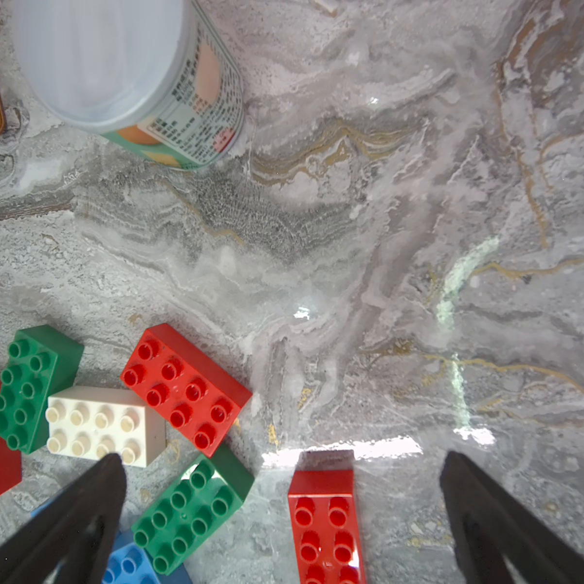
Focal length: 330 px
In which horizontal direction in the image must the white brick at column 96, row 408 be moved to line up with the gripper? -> right
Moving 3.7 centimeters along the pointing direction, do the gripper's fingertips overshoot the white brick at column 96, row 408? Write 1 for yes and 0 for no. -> 0
